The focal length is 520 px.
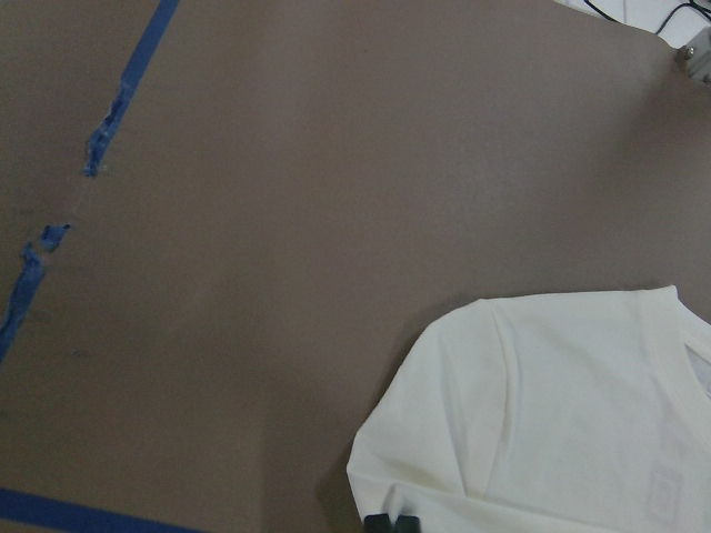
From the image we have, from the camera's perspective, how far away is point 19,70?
0.27 meters

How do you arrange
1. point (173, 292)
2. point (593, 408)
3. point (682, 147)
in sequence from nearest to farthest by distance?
point (173, 292) → point (593, 408) → point (682, 147)

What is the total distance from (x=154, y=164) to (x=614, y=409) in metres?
0.28

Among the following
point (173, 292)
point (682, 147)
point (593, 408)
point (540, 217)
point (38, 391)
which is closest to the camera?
point (38, 391)

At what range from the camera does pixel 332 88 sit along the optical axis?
1.027ft

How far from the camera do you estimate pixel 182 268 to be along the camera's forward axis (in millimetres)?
251

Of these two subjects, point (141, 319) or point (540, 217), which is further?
point (540, 217)

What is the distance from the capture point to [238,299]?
0.827 ft

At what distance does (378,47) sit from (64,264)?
227 millimetres

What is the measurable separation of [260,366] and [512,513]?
0.14 m

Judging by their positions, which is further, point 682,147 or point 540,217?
point 682,147

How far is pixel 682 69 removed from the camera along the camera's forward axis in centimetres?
40.5

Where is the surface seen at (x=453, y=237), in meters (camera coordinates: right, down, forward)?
(0.056, -0.019, 0.297)

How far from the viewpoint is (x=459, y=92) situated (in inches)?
13.32

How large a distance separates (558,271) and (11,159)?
0.976ft

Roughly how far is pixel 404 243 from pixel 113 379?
159mm

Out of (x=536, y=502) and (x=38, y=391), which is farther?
(x=536, y=502)

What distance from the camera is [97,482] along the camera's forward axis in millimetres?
210

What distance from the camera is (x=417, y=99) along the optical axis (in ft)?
1.07

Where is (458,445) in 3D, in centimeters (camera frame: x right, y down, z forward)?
(5.0, 8.6, 25.2)

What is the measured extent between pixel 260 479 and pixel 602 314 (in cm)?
21.2

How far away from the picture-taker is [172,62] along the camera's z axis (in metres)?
0.29

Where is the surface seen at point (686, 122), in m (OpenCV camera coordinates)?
(0.247, -0.110, 0.386)
